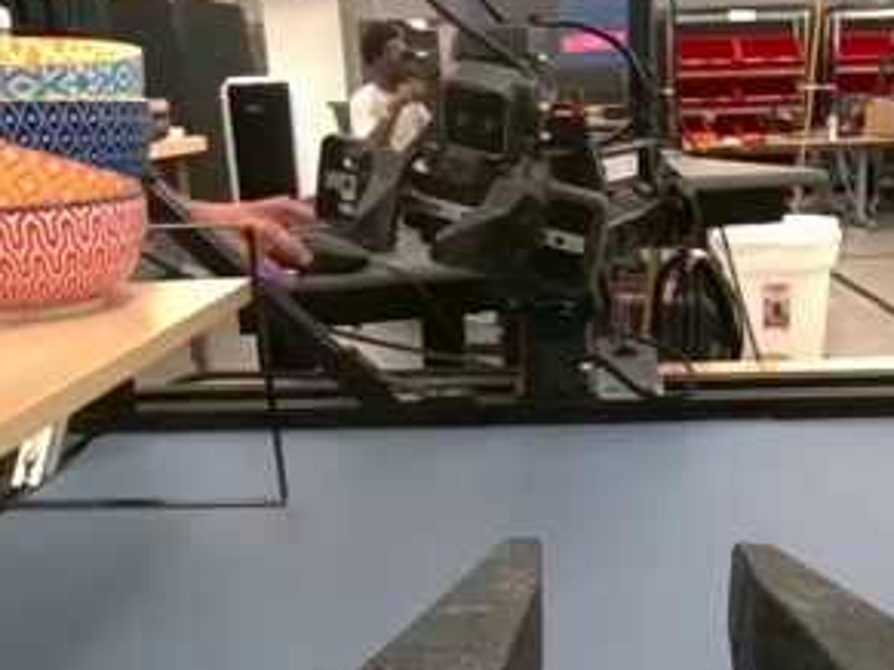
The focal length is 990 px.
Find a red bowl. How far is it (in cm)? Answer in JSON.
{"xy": [53, 256], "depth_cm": 48.9}
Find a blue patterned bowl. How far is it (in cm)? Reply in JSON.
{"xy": [93, 133], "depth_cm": 49.2}
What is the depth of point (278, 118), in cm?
162.2
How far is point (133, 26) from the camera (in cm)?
307.3
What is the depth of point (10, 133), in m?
0.463
